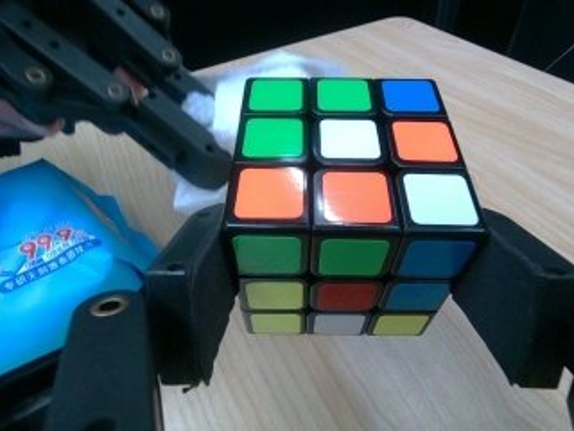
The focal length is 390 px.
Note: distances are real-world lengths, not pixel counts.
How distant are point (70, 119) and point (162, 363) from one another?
0.344ft

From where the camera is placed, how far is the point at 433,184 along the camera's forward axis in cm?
7.8

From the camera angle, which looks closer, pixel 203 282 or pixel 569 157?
pixel 203 282

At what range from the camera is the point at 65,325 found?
161 millimetres

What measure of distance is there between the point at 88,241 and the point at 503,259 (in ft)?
0.534

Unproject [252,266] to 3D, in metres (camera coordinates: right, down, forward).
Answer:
(-0.007, 0.011, 0.082)

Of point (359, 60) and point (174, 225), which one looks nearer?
point (174, 225)

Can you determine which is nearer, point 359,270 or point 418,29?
point 359,270

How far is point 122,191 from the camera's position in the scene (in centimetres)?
30.7

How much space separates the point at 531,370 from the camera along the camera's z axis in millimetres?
68

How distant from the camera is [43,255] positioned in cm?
16.8

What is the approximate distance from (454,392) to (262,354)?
0.093 metres

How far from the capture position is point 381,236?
0.239 ft

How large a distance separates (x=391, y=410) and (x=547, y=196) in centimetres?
18.8

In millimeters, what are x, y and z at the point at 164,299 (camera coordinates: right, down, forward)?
(-19, 13, 63)

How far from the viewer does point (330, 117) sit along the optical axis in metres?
0.091

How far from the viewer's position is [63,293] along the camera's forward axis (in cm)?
16.1

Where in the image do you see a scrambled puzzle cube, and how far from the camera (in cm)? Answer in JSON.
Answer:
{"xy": [348, 189], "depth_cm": 7.7}
